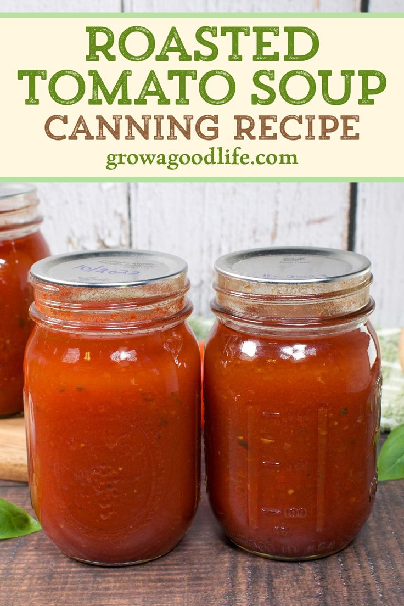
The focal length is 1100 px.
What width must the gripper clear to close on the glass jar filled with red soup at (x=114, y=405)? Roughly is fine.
That'd be about 8 centimeters.

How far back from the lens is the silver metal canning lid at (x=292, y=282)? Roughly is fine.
Maybe 47 centimeters.

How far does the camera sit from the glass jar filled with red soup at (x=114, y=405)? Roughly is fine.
It's roughly 47 centimeters from the lens.

